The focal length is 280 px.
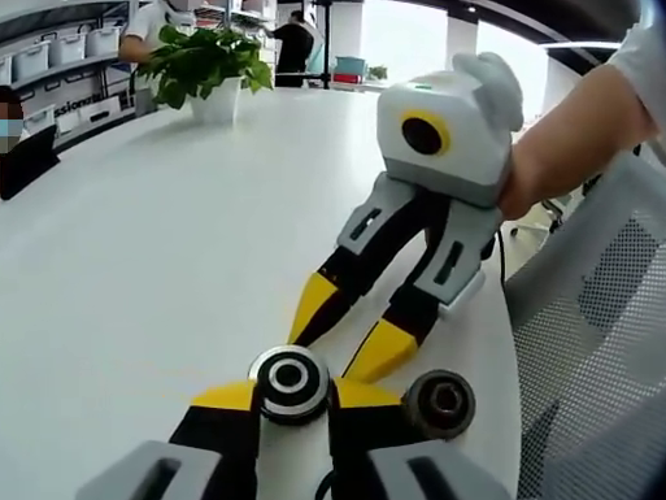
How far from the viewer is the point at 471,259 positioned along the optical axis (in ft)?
0.430

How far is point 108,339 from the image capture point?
13.8cm

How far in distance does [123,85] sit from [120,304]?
9.805ft

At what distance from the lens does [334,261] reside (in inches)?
6.66

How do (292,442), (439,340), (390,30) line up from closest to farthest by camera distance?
(292,442)
(439,340)
(390,30)

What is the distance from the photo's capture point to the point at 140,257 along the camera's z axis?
0.680 feet

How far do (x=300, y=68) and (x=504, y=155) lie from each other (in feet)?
7.073

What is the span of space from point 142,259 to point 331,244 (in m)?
0.177

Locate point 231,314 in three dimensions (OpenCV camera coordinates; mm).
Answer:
(-69, 45, 175)

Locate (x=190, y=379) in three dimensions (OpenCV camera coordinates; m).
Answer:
(-0.082, 0.077, 0.132)

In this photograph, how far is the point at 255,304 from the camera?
7.30 inches

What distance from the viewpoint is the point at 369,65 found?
430.6 centimetres

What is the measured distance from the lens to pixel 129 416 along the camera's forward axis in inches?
4.04

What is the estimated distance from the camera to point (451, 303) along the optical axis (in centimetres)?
12.5

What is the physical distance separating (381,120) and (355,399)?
0.463ft

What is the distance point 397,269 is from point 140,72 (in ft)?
2.370

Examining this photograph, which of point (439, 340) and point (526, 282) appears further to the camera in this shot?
point (526, 282)

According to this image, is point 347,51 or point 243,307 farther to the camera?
point 347,51

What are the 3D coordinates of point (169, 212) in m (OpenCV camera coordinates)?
(-0.185, -0.044, 0.270)

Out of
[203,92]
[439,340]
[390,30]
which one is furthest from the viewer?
[390,30]

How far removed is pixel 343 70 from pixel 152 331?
339.1cm

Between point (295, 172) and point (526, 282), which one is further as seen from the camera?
point (295, 172)

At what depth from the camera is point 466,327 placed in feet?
0.608
